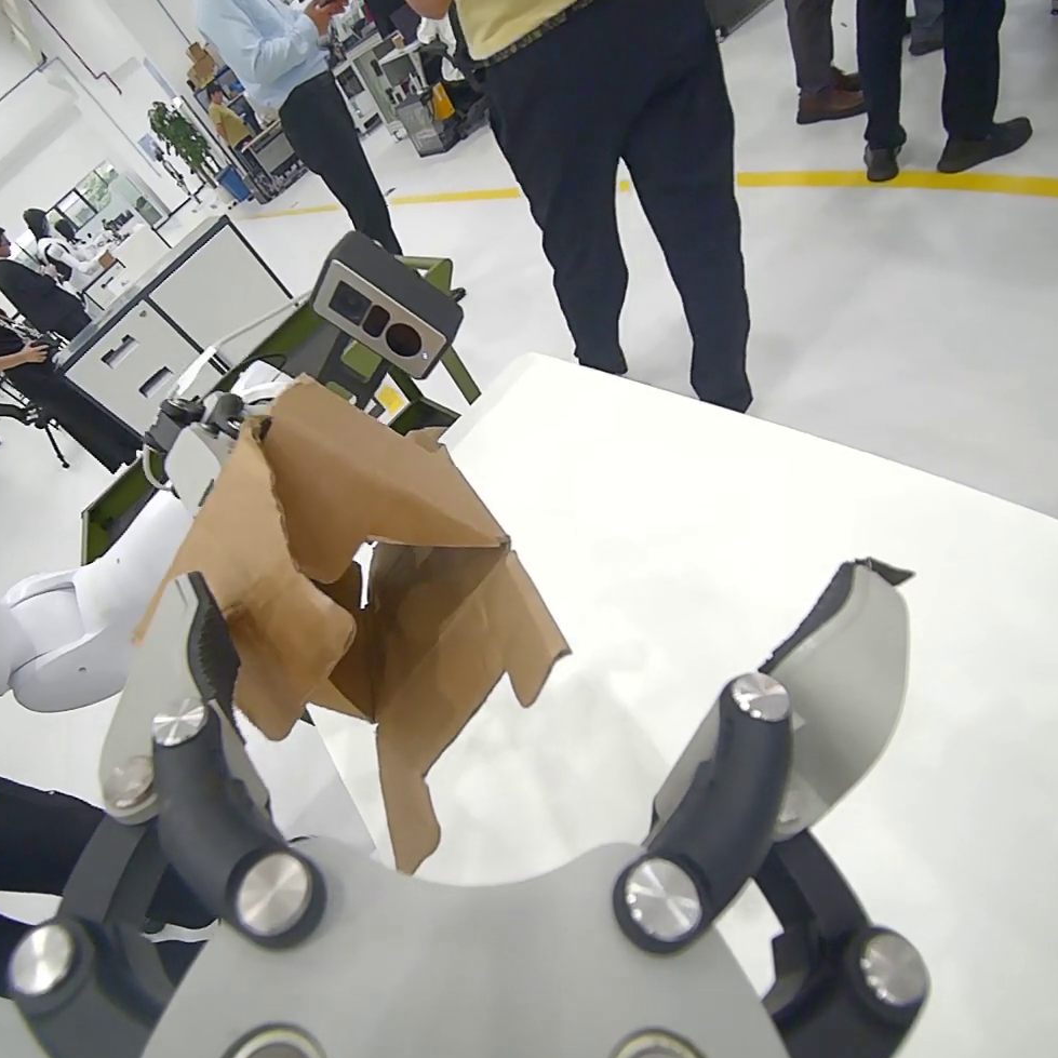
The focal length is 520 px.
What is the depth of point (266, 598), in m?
0.125
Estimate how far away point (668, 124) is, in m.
0.857
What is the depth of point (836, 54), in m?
1.983
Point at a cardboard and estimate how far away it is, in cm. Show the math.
Location: (318, 480)
Endpoints: (228, 462), (474, 711)
Apparent size = sqrt((474 - 228)^2 + (711 - 462)^2) = 350 px
Actual size: about 9.5 cm
Distance from the camera = focal length * actual size / apparent size = 520 * 9.5 / 350 = 14.1 cm
